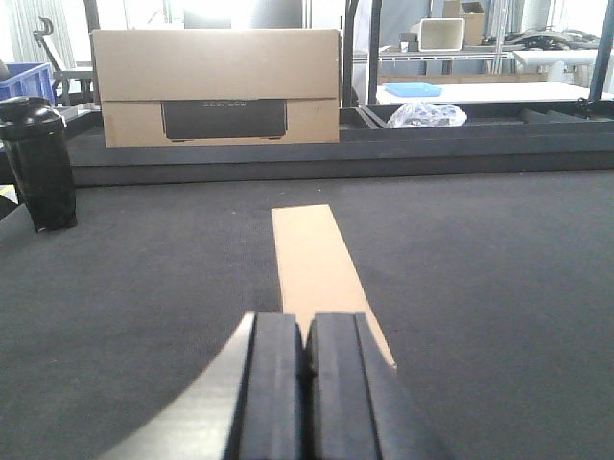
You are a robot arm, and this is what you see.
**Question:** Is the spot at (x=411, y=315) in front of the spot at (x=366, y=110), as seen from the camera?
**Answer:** Yes

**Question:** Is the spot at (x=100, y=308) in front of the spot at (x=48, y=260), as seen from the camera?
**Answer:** Yes

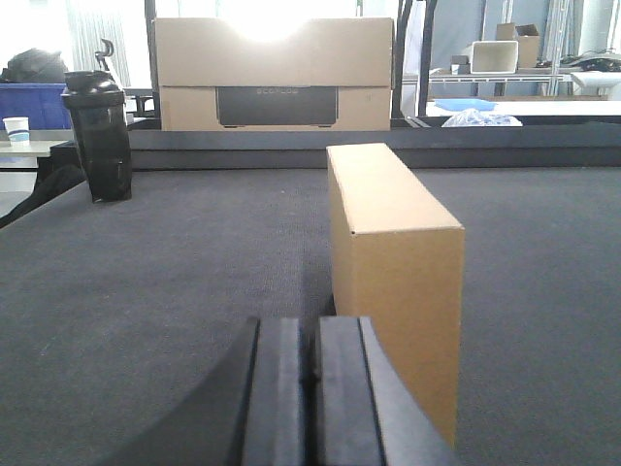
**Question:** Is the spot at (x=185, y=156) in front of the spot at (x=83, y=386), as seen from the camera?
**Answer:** No

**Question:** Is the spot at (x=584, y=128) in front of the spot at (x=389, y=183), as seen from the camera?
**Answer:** No

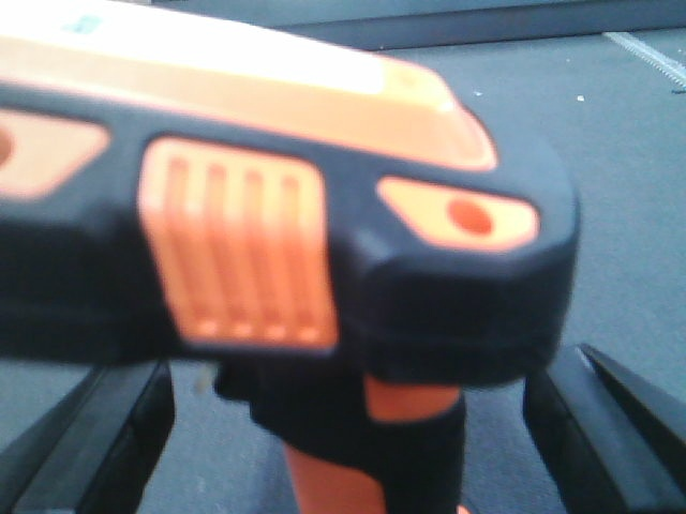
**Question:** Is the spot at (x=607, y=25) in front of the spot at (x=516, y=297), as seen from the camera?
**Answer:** No

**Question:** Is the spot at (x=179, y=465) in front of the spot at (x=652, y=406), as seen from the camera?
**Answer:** No

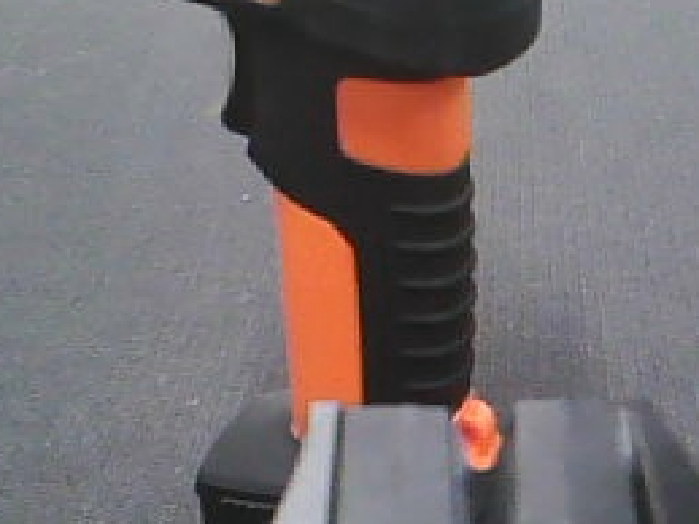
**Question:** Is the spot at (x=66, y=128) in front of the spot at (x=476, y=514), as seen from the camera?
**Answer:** No

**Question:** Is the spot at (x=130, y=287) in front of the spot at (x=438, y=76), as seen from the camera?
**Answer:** No

